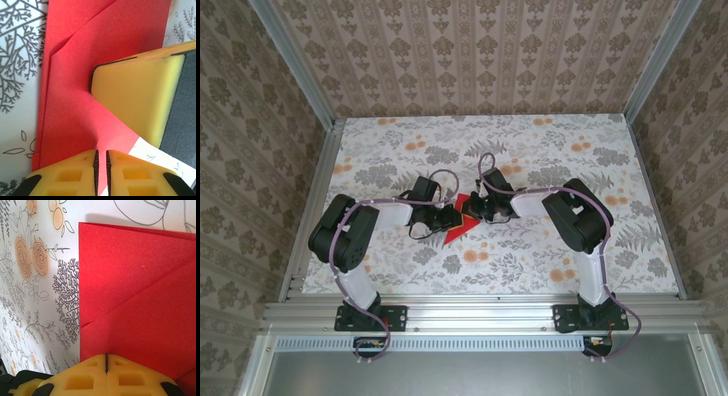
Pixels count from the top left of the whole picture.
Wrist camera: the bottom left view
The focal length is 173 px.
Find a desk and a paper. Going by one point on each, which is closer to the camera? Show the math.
Desk: pixel (28, 257), depth ≈ 15.1 cm
Paper: pixel (147, 293), depth ≈ 6.5 cm
Depths: 6.5 < 15.1
Closer: paper
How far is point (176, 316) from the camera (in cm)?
5.8
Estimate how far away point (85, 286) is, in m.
0.092
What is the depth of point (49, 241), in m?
0.115
